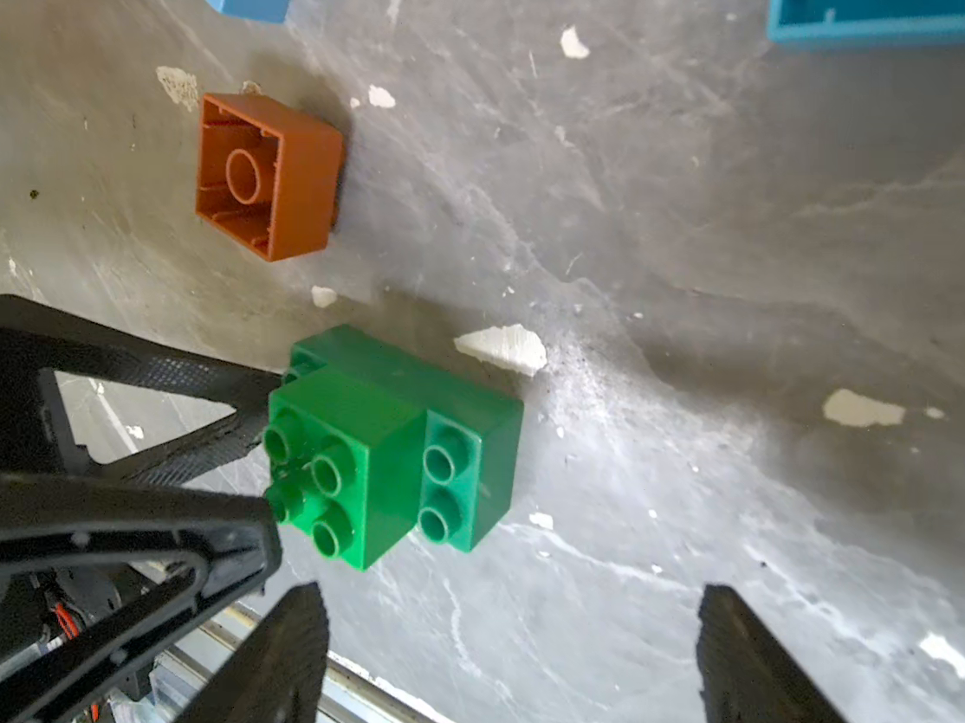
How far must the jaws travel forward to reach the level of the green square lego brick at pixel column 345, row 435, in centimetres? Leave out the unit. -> 3.5
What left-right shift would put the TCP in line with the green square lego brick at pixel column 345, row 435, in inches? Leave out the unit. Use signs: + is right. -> -1.3
